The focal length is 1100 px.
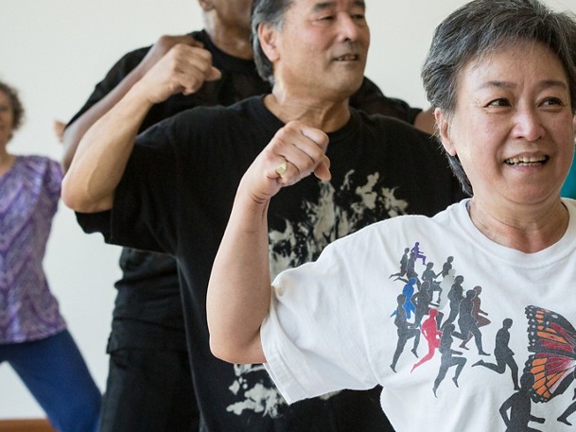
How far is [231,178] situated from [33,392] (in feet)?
7.25

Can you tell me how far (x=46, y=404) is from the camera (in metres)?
3.77

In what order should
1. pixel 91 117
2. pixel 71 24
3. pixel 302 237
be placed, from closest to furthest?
pixel 302 237
pixel 91 117
pixel 71 24

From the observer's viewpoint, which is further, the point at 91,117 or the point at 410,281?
the point at 91,117

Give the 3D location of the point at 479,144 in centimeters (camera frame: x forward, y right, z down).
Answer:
(142, 25, -9)

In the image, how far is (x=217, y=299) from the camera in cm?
143

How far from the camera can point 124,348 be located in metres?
2.59

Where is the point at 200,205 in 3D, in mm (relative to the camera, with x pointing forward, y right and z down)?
(1916, -148, -18)

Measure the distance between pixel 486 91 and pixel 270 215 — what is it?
0.60 meters

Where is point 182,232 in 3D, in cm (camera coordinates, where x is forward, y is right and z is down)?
(191, -18, 3)

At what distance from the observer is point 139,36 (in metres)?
5.48

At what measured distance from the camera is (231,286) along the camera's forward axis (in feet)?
4.64

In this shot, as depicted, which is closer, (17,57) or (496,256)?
(496,256)

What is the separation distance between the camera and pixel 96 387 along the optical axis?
372 centimetres

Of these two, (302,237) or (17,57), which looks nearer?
(302,237)

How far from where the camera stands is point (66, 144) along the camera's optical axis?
2.34m

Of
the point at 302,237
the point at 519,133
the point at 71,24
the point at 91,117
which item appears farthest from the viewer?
the point at 71,24

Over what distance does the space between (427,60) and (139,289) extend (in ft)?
4.35

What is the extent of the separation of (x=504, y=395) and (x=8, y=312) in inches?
114

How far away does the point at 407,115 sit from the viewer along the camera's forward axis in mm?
2629

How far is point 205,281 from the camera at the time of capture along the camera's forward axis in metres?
1.90

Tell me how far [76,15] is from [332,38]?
3661 millimetres

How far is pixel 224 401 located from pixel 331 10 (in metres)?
0.74
